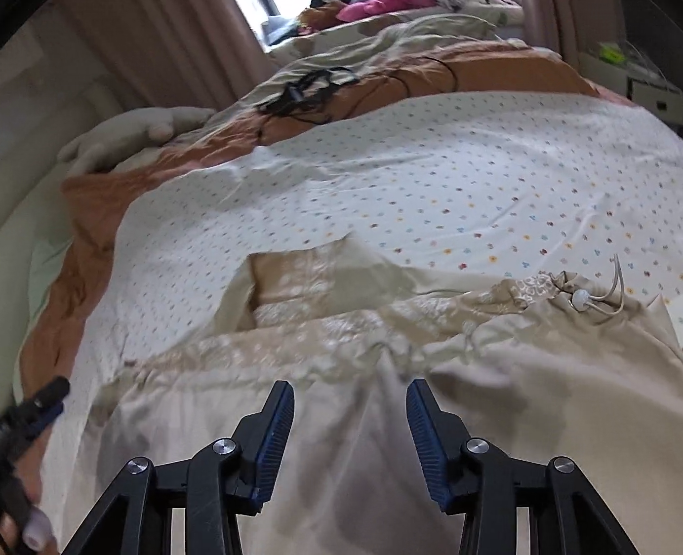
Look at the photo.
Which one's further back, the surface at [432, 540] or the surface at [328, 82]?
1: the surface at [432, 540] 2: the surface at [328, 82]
2: the surface at [328, 82]
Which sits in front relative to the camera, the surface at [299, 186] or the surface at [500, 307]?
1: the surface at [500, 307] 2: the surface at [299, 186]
1: the surface at [500, 307]
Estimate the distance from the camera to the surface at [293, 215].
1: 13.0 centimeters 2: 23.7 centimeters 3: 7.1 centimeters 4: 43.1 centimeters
4: 43.1 centimeters
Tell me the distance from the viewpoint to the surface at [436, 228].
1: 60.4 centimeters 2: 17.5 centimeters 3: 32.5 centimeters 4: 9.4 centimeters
3: 32.5 centimeters
